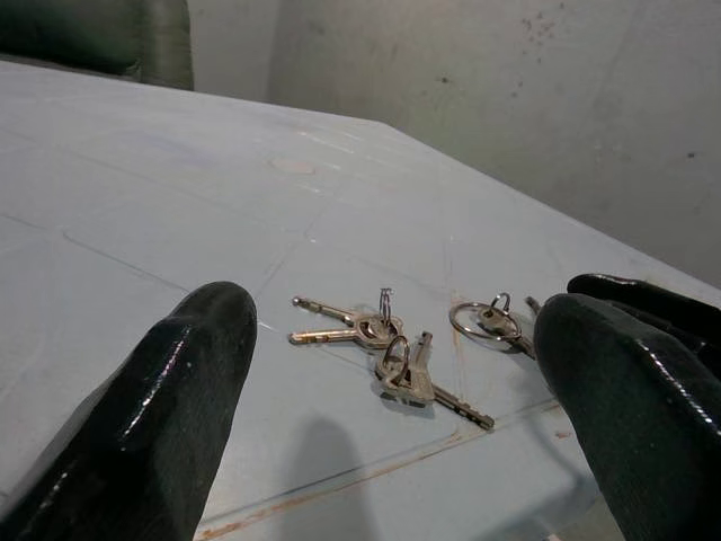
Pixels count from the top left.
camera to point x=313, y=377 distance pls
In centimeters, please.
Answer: 19.9 centimetres.
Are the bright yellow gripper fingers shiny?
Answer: They're shiny, but black, not yellow.
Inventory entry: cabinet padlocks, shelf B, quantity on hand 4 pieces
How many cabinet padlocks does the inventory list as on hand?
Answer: The inventory lists 4 pieces on hand.
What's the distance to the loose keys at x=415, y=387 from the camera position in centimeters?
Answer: 20.3 centimetres.
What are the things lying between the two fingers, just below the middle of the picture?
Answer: Metal keys on small rings
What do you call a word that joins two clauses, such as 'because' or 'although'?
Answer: A word like that is called a conjunction.
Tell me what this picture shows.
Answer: Several metal keys on small rings lie on a worn, pale tabletop between two black gripper fingers, with a pale wall behind.
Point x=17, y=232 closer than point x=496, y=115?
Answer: Yes.
